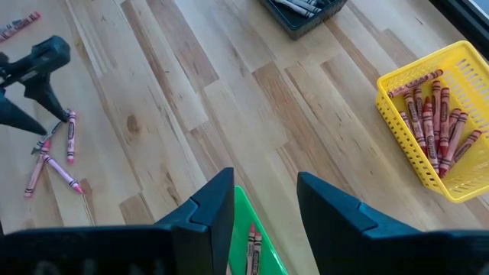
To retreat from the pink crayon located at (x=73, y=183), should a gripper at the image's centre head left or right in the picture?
right
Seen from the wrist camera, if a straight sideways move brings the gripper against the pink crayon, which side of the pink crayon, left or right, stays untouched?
left
